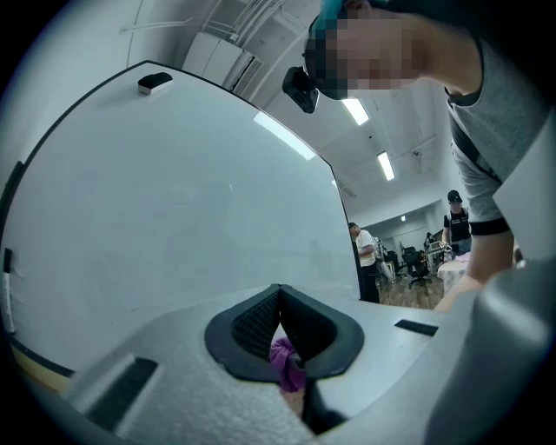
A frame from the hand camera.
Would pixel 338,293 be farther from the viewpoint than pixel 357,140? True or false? false
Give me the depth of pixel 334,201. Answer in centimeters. 67 cm
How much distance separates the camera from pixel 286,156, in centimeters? 48 cm
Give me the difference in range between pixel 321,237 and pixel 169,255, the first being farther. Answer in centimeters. 29 cm
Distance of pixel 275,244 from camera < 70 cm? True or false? true
